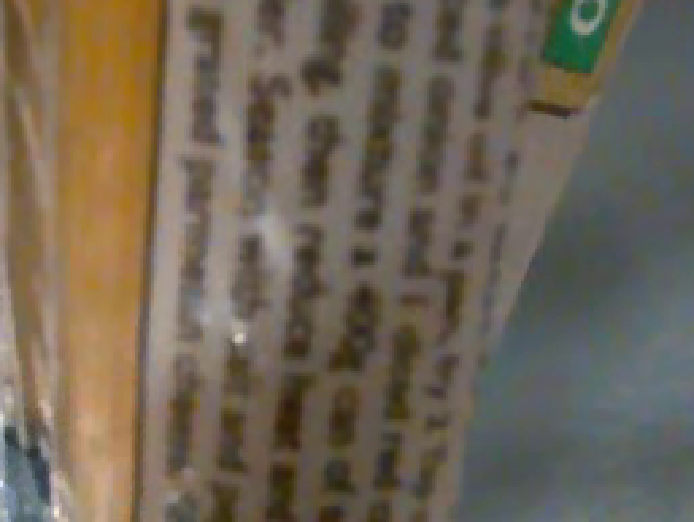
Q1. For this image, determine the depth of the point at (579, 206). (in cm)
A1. 13.4 centimeters

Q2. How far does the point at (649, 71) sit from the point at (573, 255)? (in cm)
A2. 2.8 centimeters

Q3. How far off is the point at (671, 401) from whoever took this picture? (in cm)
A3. 14.1 centimeters

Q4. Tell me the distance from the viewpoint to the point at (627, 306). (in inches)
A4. 5.4 inches

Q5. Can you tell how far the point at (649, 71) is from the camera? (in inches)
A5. 5.1 inches

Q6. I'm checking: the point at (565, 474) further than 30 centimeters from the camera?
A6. no

